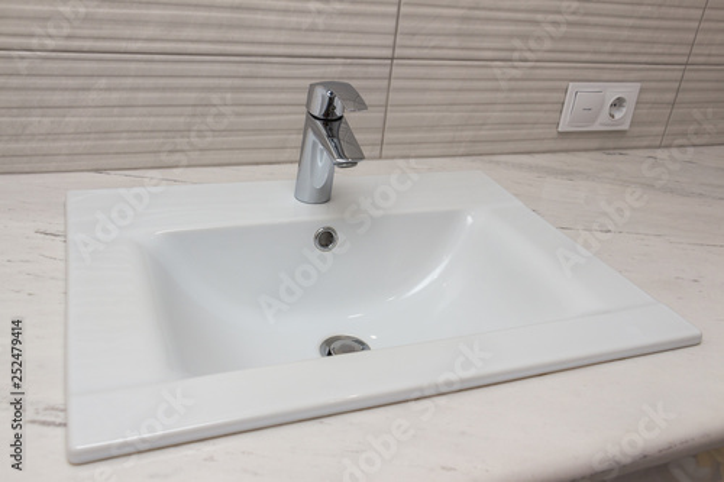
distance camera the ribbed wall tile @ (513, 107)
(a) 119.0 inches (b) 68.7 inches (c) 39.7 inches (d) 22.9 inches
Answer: (b)
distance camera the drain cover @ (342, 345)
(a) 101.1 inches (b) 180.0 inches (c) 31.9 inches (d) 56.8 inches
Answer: (d)
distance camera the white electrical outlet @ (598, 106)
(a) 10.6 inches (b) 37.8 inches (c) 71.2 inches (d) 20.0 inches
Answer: (c)
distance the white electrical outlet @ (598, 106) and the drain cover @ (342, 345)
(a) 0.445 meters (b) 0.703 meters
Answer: (b)
